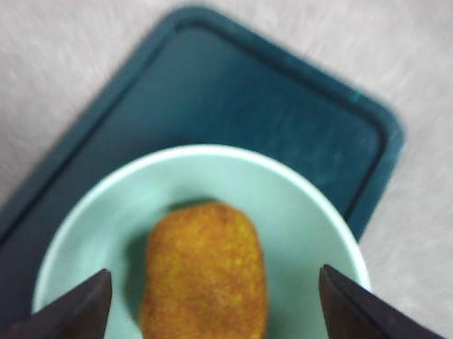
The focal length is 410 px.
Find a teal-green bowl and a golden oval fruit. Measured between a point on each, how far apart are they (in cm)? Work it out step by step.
Teal-green bowl: pixel (98, 221), depth ≈ 17.0 cm
Golden oval fruit: pixel (206, 285), depth ≈ 16.1 cm
Difference in the image plane ≈ 5.2 cm
Depth difference = 17.0 − 16.1 = 0.9 cm
Distance = √(difference in the image plane² + depth difference²) = √(5.2² + 0.9²) = 5.3 cm
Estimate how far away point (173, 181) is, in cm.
18.4
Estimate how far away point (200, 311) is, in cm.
15.8
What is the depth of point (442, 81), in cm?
25.9
